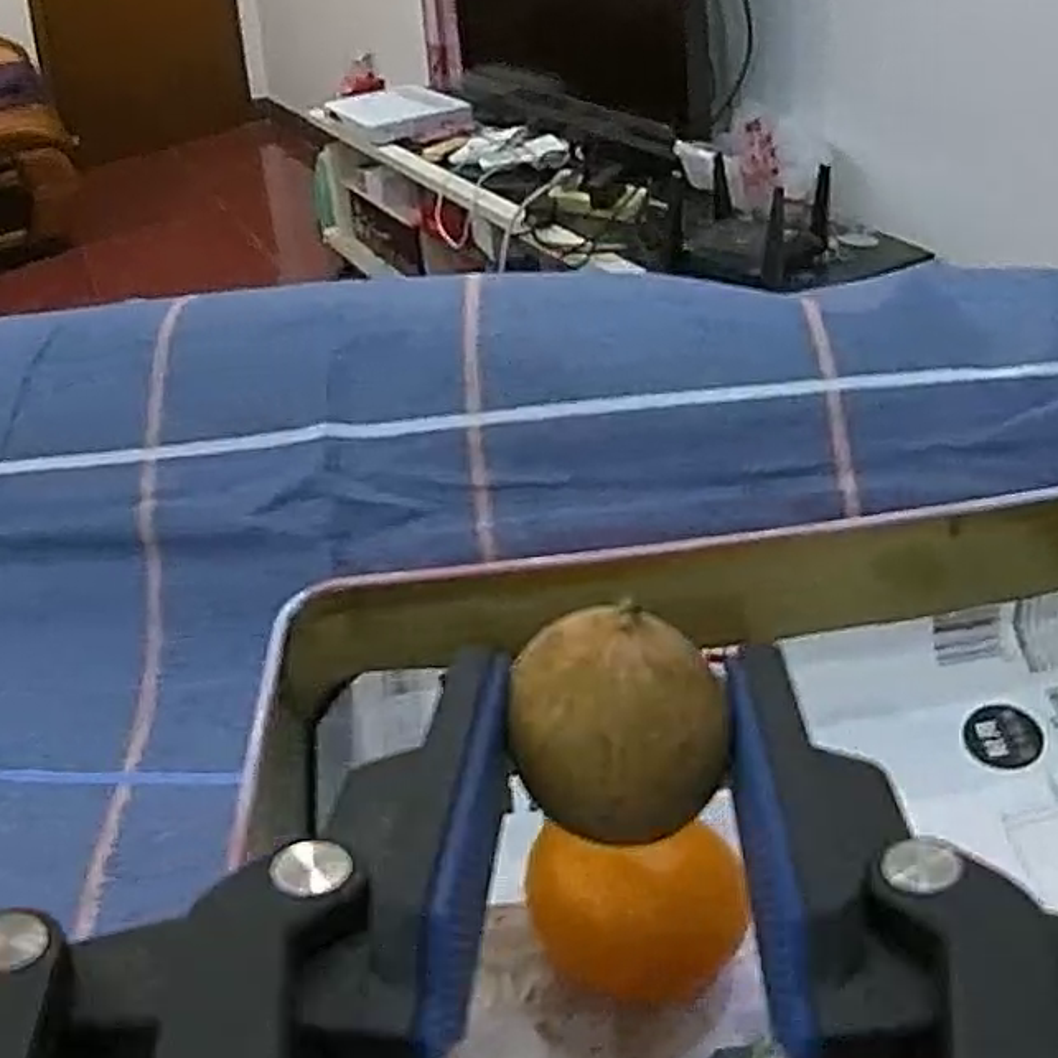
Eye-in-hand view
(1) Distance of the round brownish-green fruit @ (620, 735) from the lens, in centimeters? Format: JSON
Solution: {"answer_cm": 10.4}
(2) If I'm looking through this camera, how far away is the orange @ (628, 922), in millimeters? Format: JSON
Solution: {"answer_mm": 150}
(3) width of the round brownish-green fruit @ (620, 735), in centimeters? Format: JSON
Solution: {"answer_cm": 2.4}
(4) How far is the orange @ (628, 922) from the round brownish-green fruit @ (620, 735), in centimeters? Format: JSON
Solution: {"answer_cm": 6.6}
